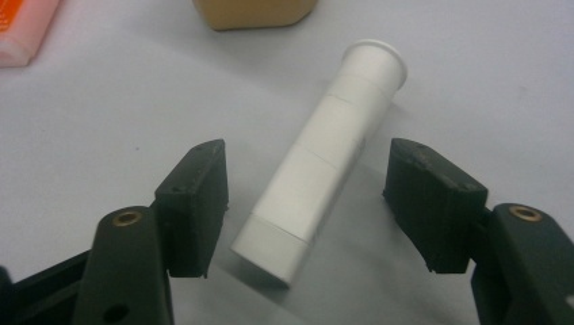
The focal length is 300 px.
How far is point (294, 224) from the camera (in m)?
0.081
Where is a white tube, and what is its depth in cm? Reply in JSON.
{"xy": [271, 243], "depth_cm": 7.9}
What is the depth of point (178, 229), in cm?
6.6
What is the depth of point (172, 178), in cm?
7.1
